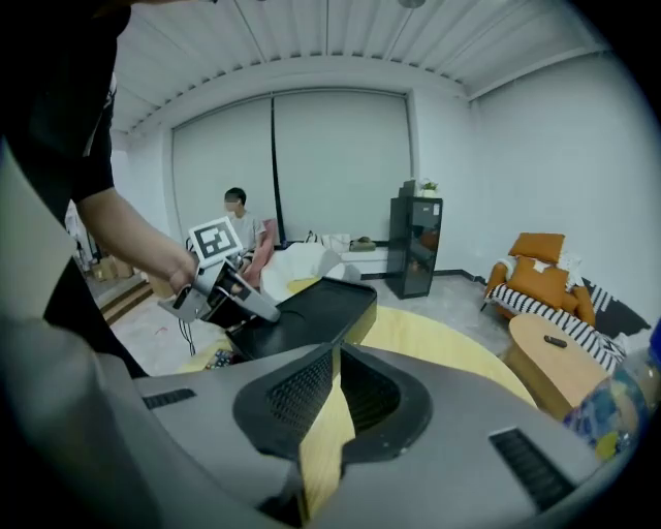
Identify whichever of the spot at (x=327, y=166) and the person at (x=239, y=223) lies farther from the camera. the spot at (x=327, y=166)
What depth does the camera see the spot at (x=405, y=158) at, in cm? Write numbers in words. one hundred sixty-seven centimetres
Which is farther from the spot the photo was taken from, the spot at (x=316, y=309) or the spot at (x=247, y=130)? the spot at (x=247, y=130)
